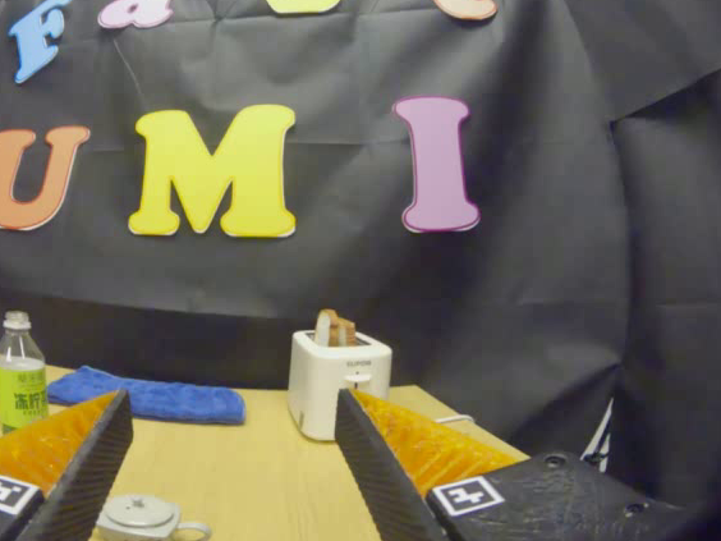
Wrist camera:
the spot at (347, 13) depth value	79.9 centimeters
the spot at (152, 445) distance from lens	47.1 centimeters
camera depth of the spot at (446, 62)	78.6 centimeters
the spot at (209, 509) z-depth	34.7 centimeters
the spot at (175, 290) distance from lens	74.5 centimeters
the spot at (101, 250) distance to camera	71.8 centimeters
